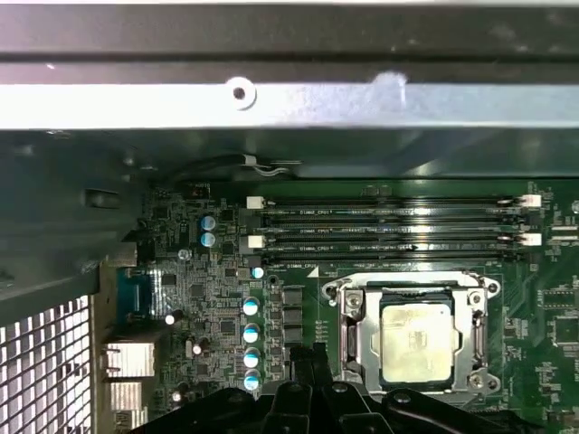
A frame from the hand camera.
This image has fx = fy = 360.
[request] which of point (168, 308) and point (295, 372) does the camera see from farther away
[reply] point (168, 308)
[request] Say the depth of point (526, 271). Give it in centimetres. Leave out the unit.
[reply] 20.6
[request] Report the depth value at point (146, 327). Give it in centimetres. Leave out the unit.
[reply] 19.2
